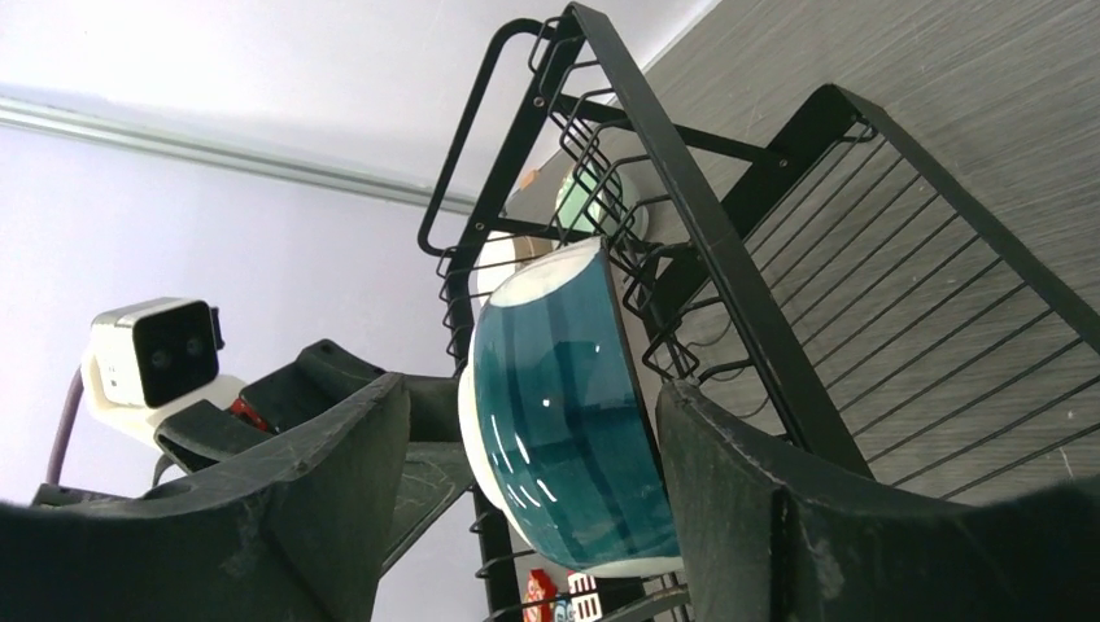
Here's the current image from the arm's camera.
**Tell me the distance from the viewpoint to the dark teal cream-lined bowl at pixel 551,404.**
roughly 5.6 inches

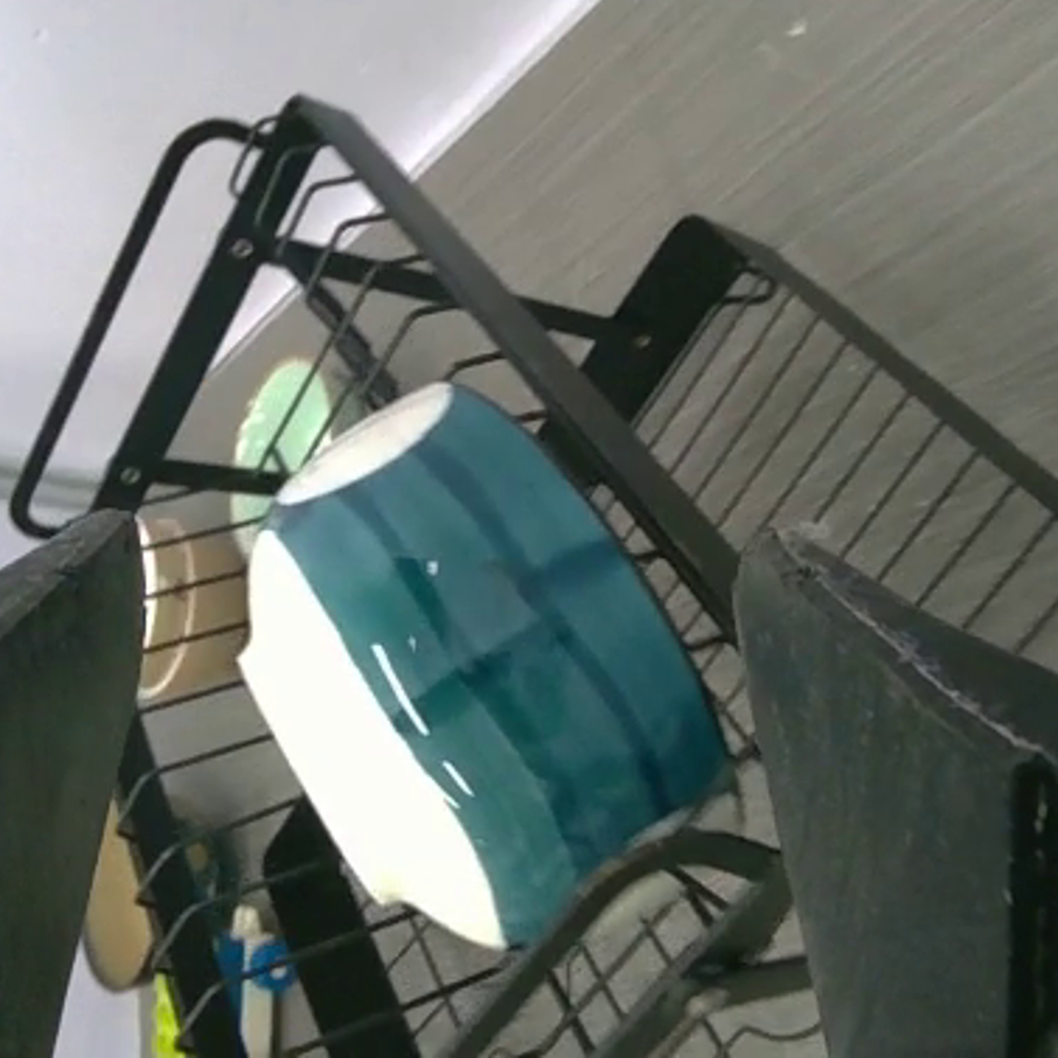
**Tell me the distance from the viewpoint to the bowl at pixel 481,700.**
roughly 7.9 inches

